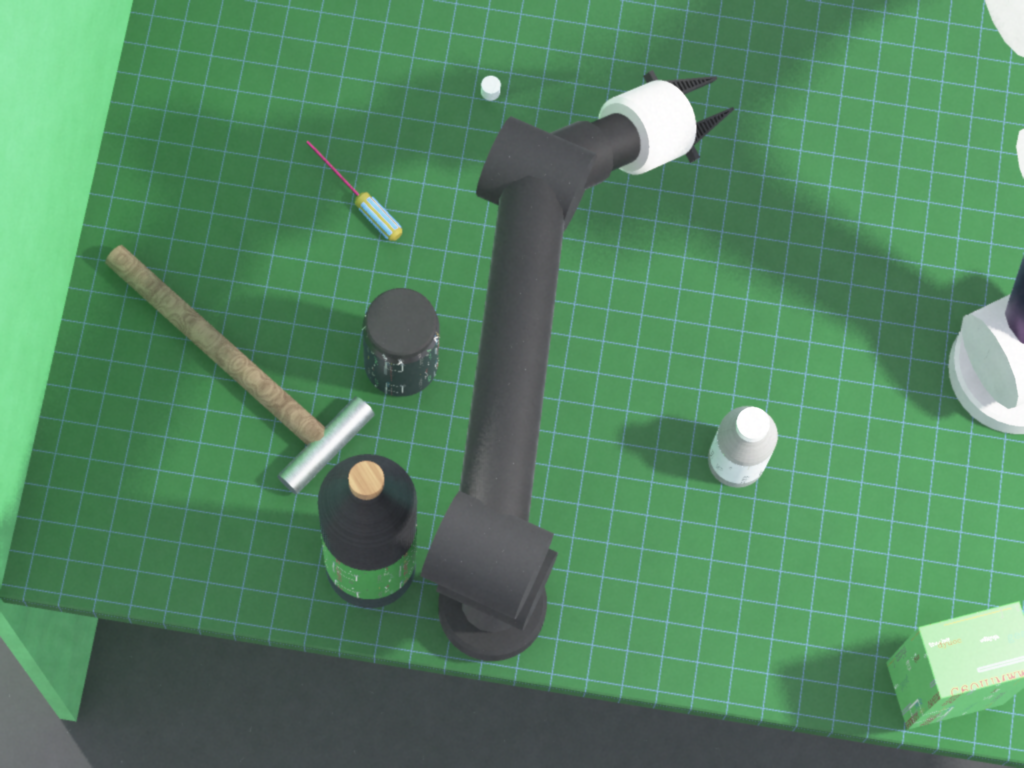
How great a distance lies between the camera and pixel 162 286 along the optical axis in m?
2.525

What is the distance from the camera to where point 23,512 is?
2473 millimetres

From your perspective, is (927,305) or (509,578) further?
(927,305)

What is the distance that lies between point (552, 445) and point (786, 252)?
0.316 m

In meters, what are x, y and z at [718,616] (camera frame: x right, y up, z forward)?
(0.200, -0.225, 2.470)

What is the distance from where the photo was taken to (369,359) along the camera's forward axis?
245.6cm

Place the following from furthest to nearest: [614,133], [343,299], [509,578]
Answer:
[343,299]
[614,133]
[509,578]

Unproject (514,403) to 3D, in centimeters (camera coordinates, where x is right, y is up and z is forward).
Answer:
(0.2, -1.7, 216.0)

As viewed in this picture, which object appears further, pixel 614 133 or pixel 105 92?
pixel 105 92

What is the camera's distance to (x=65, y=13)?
7.605 ft

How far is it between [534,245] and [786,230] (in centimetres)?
43.5

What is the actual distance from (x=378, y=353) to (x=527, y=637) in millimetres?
305

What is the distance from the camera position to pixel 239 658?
3.068 metres

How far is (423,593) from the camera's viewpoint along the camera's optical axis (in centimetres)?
246.5

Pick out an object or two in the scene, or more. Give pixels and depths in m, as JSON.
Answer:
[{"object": "jar", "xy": [401, 342], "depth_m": 2.406}, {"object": "bottle", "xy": [742, 446], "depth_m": 2.414}]

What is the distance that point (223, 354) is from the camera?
2.504 m

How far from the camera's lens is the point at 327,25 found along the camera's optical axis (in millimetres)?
2644

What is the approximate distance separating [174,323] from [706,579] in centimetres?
58.2
